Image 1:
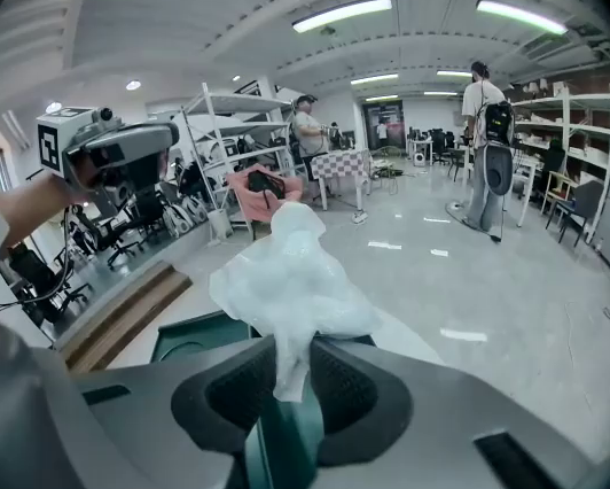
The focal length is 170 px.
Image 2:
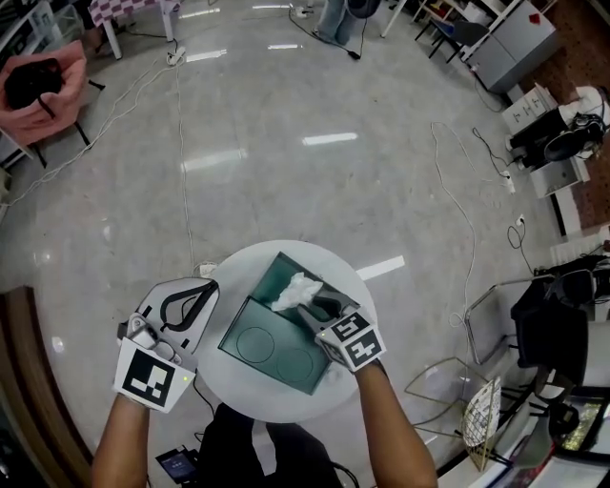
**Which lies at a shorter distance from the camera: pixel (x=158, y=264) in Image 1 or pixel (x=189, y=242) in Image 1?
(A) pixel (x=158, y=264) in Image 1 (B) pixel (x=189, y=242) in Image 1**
(A) pixel (x=158, y=264) in Image 1

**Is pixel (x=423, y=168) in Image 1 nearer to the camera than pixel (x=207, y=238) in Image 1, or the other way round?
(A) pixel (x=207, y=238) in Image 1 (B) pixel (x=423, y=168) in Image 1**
(A) pixel (x=207, y=238) in Image 1

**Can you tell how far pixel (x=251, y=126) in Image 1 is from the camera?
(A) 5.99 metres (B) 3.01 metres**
(B) 3.01 metres

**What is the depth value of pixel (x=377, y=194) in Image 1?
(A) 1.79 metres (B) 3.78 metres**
(B) 3.78 metres

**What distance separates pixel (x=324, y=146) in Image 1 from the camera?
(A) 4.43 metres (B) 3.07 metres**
(B) 3.07 metres

